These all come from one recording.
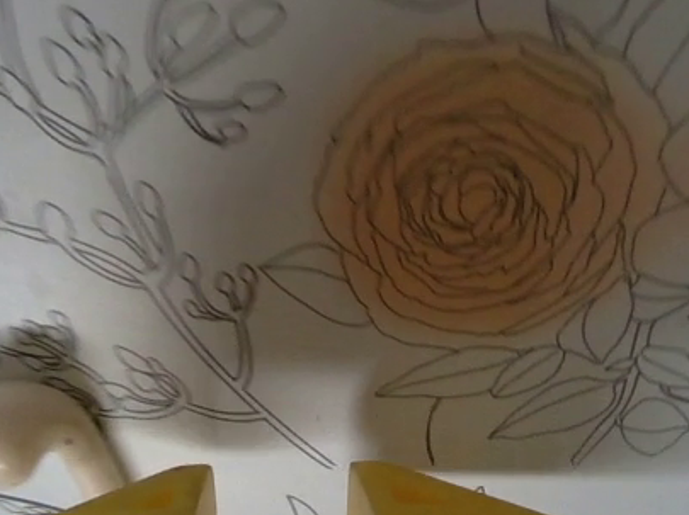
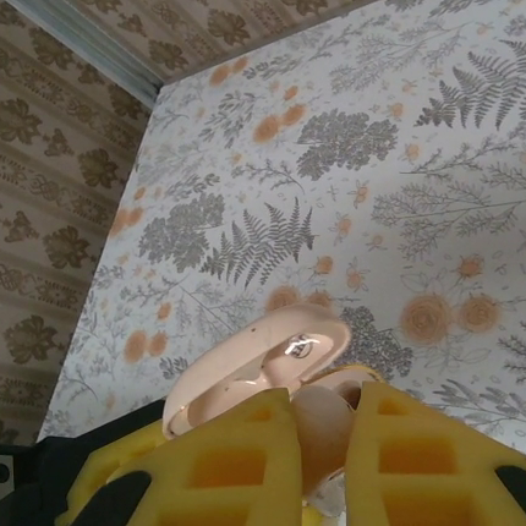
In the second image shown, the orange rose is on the right.
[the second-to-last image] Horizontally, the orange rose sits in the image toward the right.
